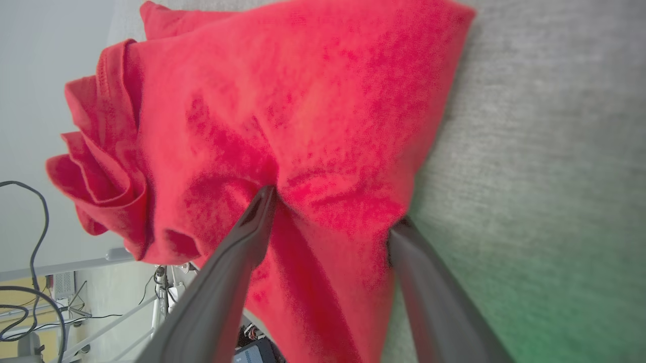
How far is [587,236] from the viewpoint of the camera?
0.182 feet

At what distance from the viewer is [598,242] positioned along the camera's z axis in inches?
2.14

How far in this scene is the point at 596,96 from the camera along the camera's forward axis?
0.053 metres

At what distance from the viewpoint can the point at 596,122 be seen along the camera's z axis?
53 millimetres

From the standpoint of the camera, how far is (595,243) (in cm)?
5.5

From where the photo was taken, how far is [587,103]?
0.053 meters
